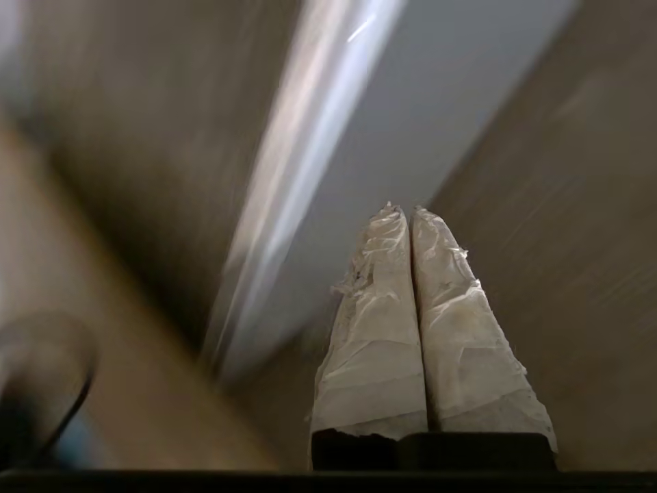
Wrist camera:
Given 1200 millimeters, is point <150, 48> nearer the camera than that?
yes
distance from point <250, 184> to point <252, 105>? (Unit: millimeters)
About 99 millimeters, straight-line.
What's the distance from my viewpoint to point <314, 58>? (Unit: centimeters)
44.4 centimeters.
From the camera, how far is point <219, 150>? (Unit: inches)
Roughly 22.5 inches.
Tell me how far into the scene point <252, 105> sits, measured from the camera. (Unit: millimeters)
About 500 millimeters.
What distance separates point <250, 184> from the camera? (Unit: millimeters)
Maybe 557 millimeters.
